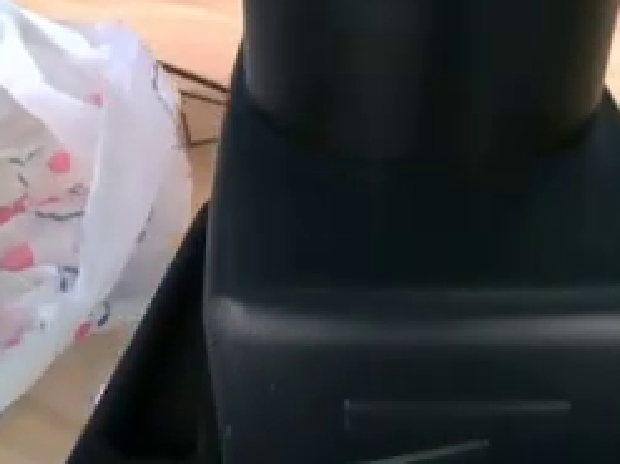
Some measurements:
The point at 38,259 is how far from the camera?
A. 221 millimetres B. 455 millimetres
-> B.
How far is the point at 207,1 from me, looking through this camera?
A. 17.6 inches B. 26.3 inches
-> B.
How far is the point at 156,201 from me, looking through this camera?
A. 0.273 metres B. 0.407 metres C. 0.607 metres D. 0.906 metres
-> B.
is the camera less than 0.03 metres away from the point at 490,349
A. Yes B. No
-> B.
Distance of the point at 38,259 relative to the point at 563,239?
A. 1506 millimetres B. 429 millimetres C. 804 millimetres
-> B.
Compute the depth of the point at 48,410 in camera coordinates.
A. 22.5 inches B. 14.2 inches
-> B.
